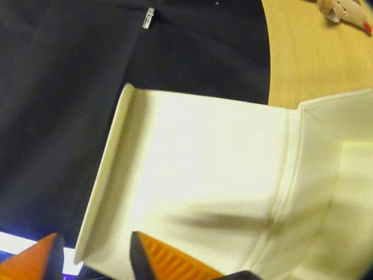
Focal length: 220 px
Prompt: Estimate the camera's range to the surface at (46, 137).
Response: 644 mm or so.

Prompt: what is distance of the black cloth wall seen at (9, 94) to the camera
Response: About 587 mm.

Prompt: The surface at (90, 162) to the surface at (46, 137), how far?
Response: Best guess: 187 mm.

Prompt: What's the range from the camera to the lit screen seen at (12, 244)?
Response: Roughly 472 mm from the viewpoint.

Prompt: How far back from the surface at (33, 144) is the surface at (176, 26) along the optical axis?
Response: Roughly 181 mm farther from the camera.

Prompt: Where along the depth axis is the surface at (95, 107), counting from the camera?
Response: 706 mm from the camera.

